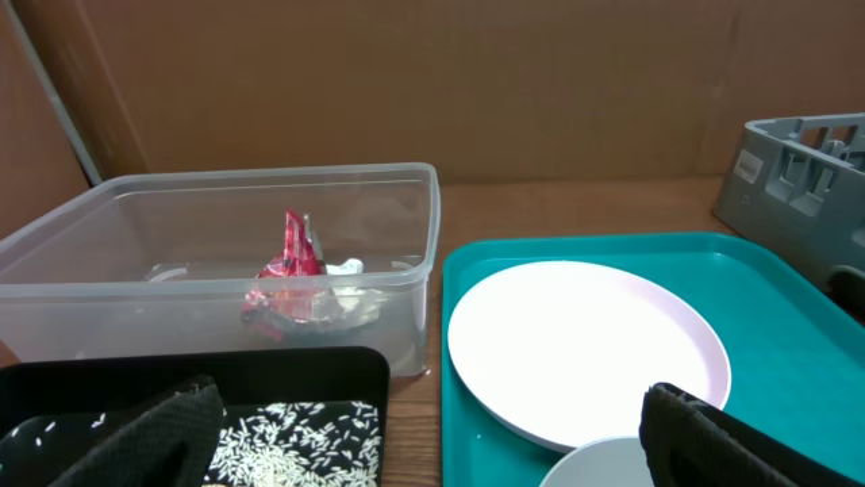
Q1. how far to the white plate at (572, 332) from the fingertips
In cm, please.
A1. 26.9

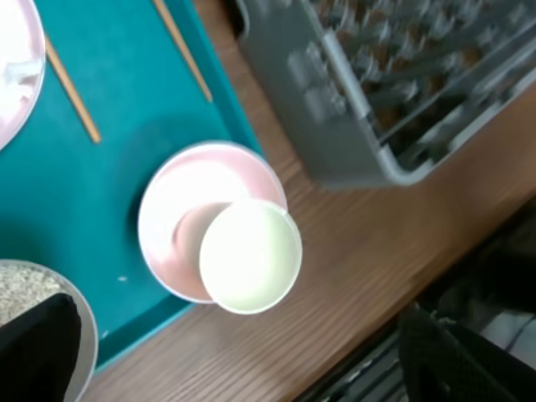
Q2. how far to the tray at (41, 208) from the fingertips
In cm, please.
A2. 26.5

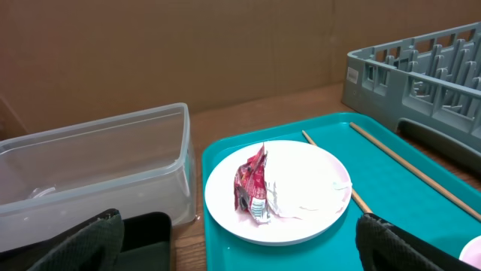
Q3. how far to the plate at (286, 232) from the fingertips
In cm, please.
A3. 19.6

